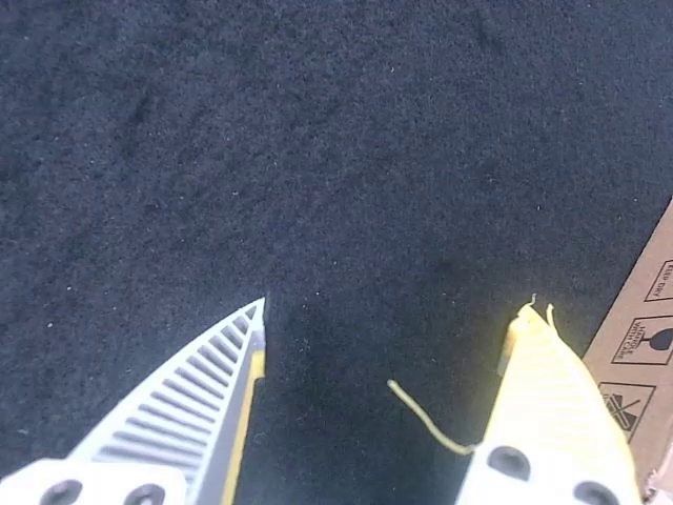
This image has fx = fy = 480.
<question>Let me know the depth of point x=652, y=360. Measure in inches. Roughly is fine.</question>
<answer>6 in.</answer>
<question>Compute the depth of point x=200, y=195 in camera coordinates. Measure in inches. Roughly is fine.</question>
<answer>6 in.</answer>
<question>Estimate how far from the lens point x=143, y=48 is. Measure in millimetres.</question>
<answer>166 mm.</answer>
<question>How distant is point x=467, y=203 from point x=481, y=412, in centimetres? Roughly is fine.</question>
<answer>8 cm.</answer>
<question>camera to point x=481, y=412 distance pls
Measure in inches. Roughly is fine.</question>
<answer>7 in.</answer>
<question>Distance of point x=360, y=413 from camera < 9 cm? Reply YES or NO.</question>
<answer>NO.</answer>
